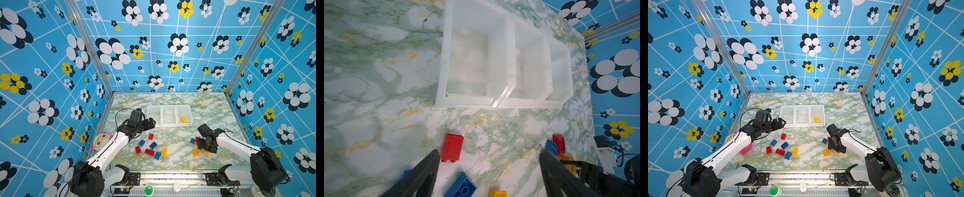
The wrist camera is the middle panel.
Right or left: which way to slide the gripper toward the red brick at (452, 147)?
Left
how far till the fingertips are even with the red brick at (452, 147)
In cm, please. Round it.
About 7 cm
